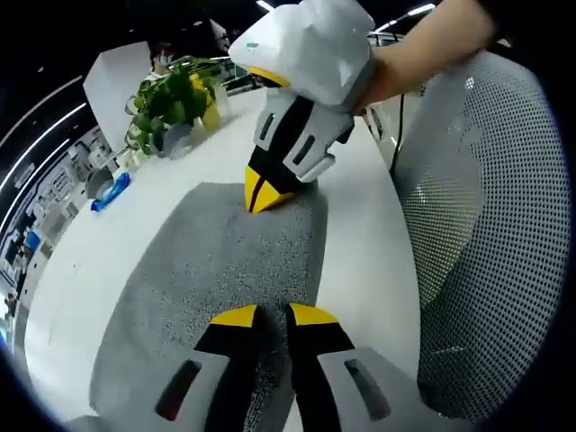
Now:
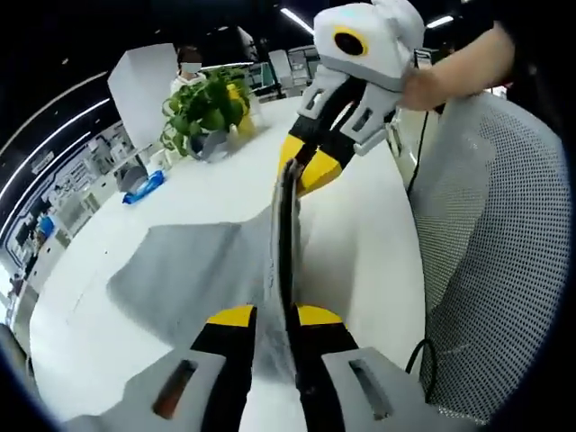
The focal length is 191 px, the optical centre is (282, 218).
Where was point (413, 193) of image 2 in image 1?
[397, 176]
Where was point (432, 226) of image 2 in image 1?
[421, 215]
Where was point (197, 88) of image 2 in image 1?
[159, 82]
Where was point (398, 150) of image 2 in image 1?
[378, 133]
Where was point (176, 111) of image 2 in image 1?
[140, 108]
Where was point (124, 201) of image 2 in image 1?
[92, 208]
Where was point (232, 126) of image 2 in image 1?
[197, 118]
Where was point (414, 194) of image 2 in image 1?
[398, 177]
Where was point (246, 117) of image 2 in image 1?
[211, 108]
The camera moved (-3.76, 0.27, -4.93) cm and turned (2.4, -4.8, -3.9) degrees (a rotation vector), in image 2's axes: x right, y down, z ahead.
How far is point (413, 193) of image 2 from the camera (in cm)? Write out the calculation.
In image 1: (397, 176)
Lens distortion: too large to triangulate
Estimated depth ~ 24.1 cm
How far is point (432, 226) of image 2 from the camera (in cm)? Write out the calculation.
In image 1: (421, 215)
Lens distortion: too large to triangulate
Estimated depth ~ 18.1 cm
